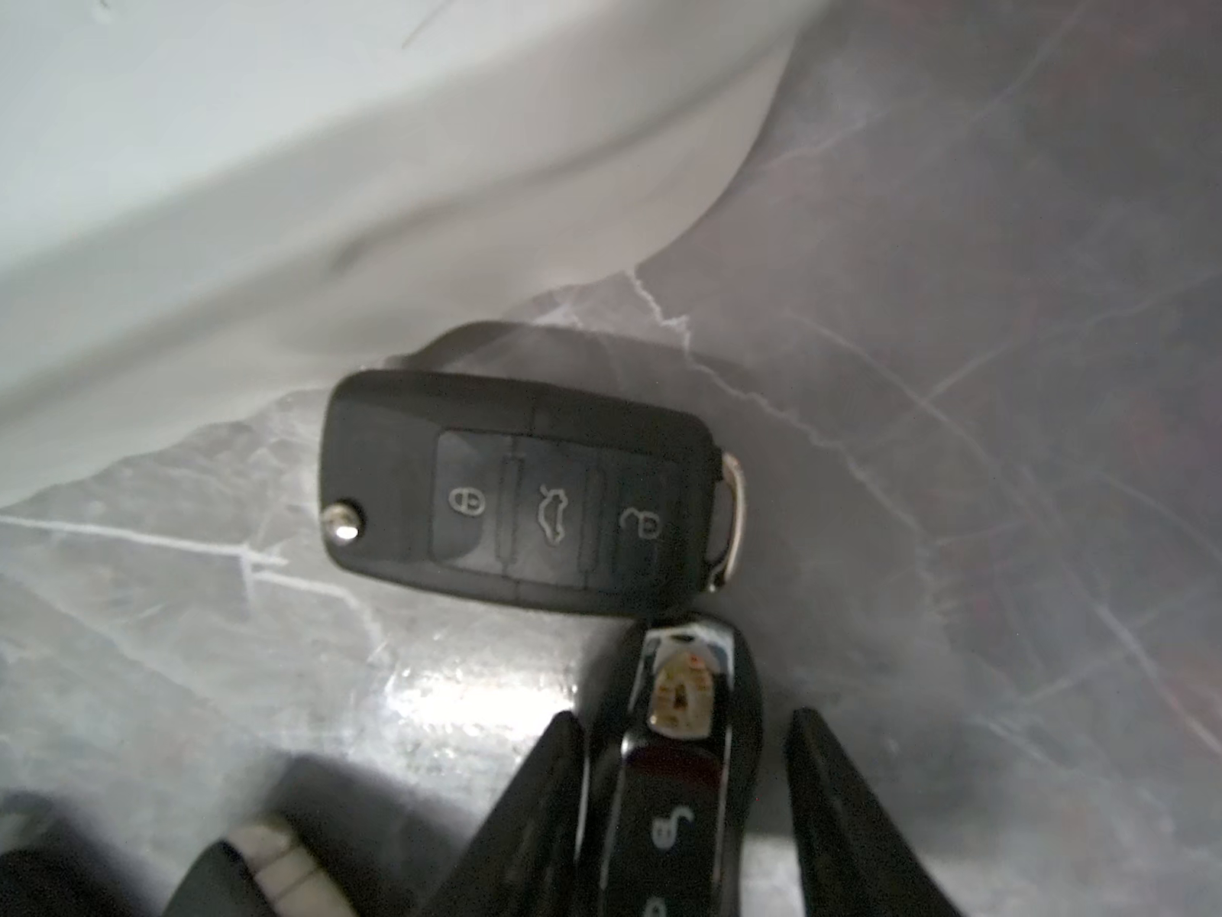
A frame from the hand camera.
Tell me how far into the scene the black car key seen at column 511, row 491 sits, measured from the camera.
Approximately 3.1 in
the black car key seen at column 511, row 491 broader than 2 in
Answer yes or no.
No
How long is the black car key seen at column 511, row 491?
Approximately 2.7 in
